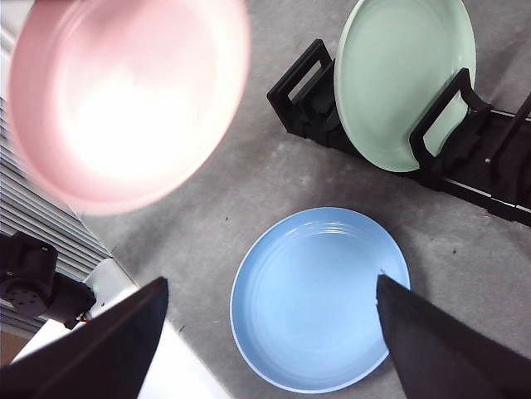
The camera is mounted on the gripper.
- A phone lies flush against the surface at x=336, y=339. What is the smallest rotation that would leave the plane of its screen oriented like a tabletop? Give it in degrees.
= 2
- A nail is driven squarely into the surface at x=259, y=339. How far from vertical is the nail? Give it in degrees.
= 20
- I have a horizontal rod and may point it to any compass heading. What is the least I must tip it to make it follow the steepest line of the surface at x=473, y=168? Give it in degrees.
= 5
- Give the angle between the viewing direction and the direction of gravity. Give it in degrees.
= 44
